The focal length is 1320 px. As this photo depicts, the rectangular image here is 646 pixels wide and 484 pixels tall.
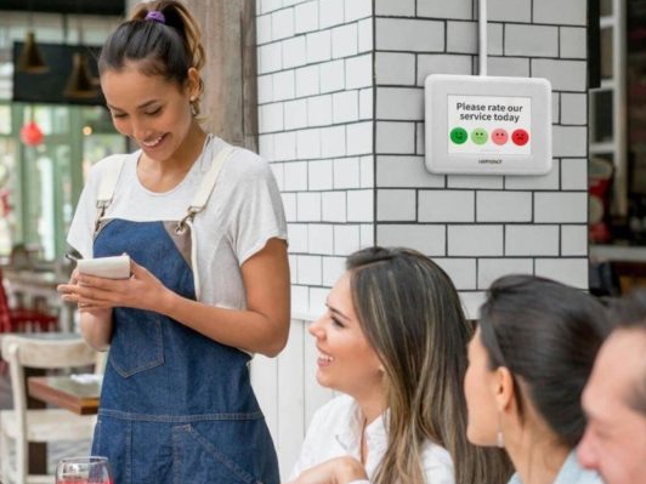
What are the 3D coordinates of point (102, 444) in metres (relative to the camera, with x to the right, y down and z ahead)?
(-0.42, 0.39, 2.51)

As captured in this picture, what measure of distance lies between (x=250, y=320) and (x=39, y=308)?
11.4 metres

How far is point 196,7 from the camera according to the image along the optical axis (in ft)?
13.9

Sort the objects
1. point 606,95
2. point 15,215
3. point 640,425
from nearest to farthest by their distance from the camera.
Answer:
point 640,425 < point 606,95 < point 15,215

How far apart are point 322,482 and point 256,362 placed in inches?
87.4

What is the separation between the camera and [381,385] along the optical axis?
2.26 metres

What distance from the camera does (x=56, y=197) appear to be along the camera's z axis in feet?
74.0

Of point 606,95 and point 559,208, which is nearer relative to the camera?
point 559,208

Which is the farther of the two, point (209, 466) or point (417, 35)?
point (417, 35)

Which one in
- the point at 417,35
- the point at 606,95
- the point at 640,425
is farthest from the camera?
the point at 606,95

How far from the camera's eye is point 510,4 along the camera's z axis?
3.82m

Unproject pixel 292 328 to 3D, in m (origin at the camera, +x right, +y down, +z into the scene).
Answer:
(-0.10, 0.27, 4.08)

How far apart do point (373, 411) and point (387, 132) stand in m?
1.50

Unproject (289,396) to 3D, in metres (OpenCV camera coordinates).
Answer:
(-0.10, 0.48, 4.15)

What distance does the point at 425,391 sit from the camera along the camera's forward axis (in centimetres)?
218

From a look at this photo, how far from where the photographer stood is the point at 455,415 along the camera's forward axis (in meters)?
2.18

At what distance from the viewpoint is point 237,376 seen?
2.52 meters

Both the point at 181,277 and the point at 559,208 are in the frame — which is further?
the point at 559,208

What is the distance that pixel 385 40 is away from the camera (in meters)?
3.65

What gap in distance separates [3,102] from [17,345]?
57.0ft

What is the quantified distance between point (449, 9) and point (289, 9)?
56cm

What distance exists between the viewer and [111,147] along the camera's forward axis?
2232cm

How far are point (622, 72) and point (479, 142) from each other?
341 inches
